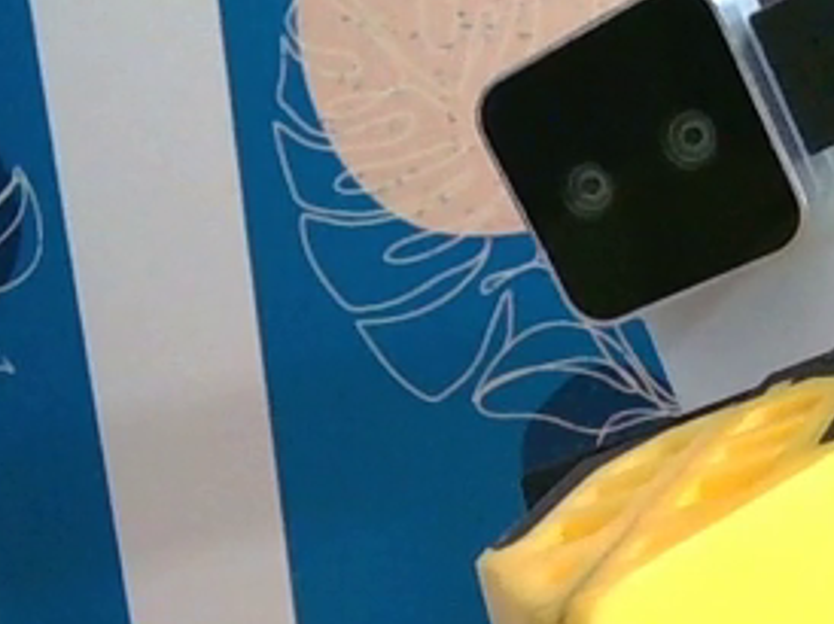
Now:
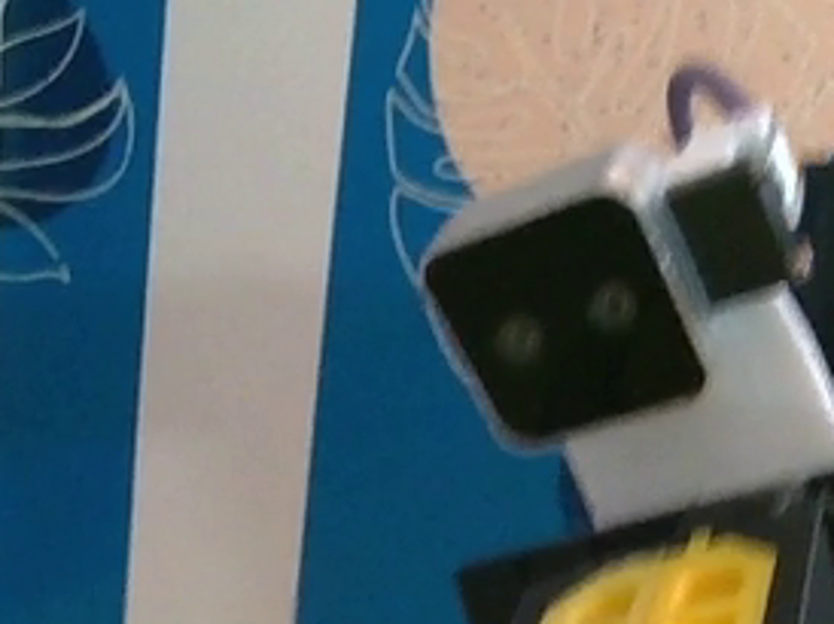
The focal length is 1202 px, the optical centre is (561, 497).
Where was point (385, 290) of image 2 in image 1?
[314, 313]
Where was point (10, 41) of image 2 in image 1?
out of view
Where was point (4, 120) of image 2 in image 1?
out of view
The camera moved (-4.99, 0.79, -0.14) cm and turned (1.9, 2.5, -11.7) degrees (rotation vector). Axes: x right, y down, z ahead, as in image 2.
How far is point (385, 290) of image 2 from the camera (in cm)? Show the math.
In image 1: (314, 313)
Lens distortion: small
Corrected for the turn = (314, 313) rotated by (-1.9, -2.5, 11.7) degrees = (299, 300)
Parallax in x = 299 - 385 = -86 px
Pixels from centre = 299 - 561 = -262 px
Depth = (focal length · move right - pixels from centre · move ahead) / parallax = (1202 · (-4.99) - (-262) · (-0.14)) / (-86) = (-5997.98 - 36.68) / (-86) = -6034.66 / (-86) = 70.2 cm
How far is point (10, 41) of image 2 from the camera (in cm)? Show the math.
In image 1: out of view, so can't triangulate
Estimated depth ≈ 69.4 cm
